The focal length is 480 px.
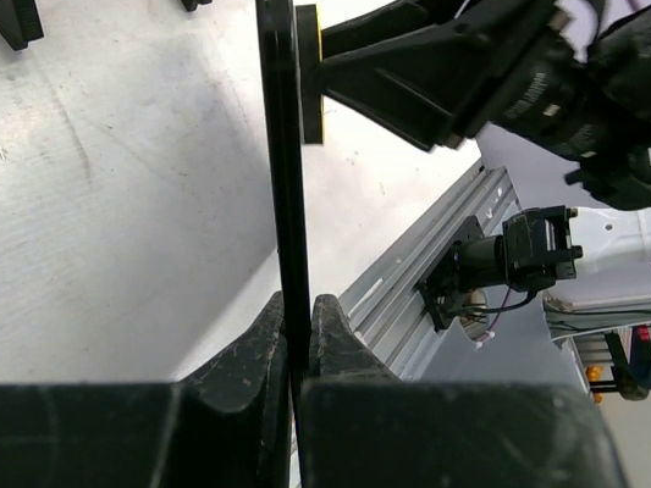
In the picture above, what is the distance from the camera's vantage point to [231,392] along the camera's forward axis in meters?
0.075

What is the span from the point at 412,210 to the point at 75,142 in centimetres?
38.5

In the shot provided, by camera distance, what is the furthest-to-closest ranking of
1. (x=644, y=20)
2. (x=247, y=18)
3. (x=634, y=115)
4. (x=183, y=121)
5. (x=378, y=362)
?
(x=247, y=18)
(x=183, y=121)
(x=634, y=115)
(x=644, y=20)
(x=378, y=362)

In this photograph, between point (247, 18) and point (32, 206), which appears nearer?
point (32, 206)

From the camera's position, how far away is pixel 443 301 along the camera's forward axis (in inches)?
22.30

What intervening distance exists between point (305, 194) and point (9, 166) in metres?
0.236

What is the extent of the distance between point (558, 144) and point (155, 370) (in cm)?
29.8

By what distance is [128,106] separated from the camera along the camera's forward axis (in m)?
0.321

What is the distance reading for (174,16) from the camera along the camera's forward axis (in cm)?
36.5

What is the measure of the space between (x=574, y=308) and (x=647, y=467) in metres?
2.088

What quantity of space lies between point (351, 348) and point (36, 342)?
0.222 metres

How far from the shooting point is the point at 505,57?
24.4 centimetres

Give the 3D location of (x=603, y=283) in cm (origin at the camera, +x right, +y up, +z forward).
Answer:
(48.2, -6.9, 82.2)

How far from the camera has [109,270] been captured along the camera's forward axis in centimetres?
28.8

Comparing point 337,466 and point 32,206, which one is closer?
point 337,466

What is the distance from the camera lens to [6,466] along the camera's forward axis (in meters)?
0.031

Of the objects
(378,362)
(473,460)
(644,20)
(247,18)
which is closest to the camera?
(473,460)

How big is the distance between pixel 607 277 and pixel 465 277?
0.384 meters

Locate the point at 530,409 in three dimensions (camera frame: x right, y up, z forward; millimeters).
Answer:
(14, -12, 33)

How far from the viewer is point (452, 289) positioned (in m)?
0.585

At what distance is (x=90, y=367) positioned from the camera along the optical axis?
269 millimetres

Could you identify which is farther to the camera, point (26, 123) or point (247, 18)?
point (247, 18)

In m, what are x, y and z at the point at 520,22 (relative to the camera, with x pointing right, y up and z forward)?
(0.096, 0.108, 0.234)
